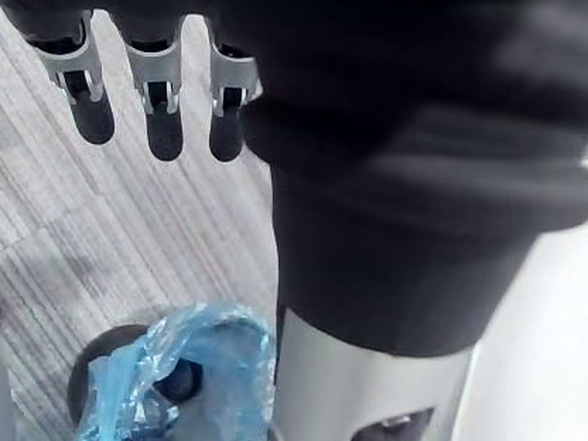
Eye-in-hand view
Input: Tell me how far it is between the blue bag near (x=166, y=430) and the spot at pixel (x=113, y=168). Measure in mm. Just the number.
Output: 365
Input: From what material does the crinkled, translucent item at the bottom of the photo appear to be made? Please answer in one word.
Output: Plastic
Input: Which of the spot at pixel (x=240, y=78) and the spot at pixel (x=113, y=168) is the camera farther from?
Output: spot at pixel (x=113, y=168)
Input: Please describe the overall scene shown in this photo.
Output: The photo is a close view from a robot, with dark and grey jointed fingers at the top left and a large black and silver cylindrical part occupying much of the right side. Below them is a grey, streaked floor with a wood-like pattern. Near the bottom, a crumpled light blue liner sits in a dark, round container.
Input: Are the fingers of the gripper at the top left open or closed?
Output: They appear open.
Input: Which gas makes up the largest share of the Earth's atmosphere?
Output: Nitrogen
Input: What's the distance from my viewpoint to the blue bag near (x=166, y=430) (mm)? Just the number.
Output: 554
